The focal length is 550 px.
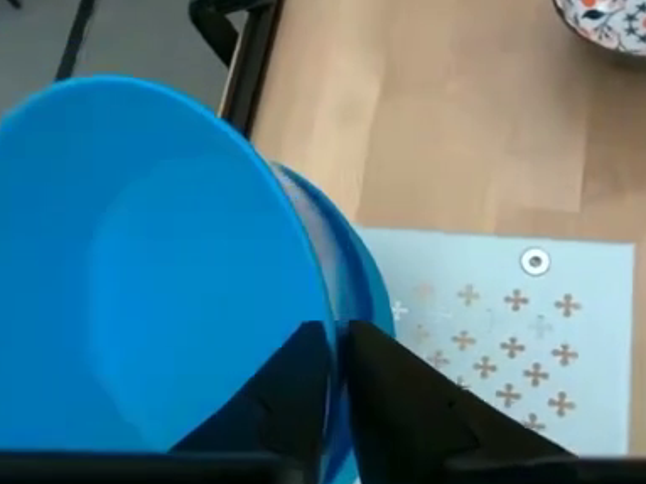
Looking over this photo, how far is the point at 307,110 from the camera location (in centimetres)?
43.6

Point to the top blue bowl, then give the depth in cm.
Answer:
(122, 263), 15.8 cm

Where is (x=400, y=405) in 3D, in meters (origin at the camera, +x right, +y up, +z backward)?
(0.010, -0.022, -0.073)

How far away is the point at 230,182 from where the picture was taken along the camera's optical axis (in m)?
0.139

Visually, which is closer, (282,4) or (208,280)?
(208,280)

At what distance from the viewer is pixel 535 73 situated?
0.389 m

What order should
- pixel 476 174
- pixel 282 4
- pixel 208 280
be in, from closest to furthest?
pixel 208 280 < pixel 476 174 < pixel 282 4

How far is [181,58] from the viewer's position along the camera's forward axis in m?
1.577

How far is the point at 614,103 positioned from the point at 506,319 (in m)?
0.243

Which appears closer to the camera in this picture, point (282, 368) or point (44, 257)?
point (282, 368)

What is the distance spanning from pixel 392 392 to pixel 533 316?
130mm

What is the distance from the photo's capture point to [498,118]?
386mm

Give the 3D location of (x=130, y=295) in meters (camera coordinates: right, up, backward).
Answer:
(-0.057, -0.016, -0.159)

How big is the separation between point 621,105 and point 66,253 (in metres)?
0.350

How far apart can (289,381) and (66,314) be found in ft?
0.361

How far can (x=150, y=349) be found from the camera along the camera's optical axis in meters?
0.158

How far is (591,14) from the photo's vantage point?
37.0cm

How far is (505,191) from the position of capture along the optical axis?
14.53 inches
